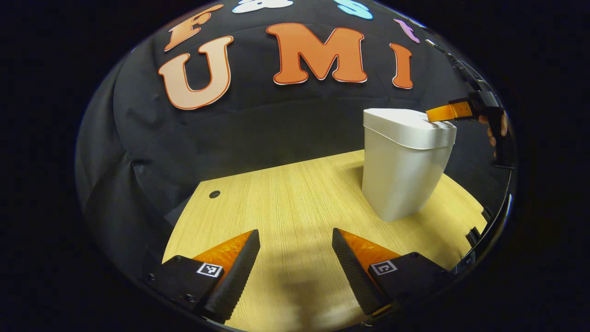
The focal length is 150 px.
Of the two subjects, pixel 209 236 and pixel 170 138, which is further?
pixel 170 138

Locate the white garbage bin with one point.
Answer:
[401,180]

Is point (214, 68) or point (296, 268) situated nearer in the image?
point (296, 268)

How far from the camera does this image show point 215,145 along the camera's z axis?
1.606ft

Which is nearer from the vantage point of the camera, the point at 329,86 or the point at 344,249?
the point at 344,249

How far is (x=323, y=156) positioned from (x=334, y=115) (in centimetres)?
19.5

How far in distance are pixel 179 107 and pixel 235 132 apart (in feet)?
0.83

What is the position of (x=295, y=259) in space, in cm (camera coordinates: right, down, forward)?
(0.1, 19.8, 23.3)

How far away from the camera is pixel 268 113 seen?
0.45m

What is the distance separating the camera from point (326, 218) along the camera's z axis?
0.32 meters

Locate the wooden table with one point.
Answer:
[286, 193]

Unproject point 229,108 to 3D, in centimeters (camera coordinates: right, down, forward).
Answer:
(-21.3, -22.3, 41.4)

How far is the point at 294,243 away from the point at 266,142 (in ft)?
1.24

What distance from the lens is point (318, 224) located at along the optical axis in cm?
30.7

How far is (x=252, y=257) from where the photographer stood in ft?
0.36

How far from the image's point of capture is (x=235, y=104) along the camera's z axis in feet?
1.34

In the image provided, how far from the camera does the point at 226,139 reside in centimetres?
48.3

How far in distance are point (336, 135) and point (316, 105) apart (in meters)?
0.15

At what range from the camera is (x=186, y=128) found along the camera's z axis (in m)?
0.43
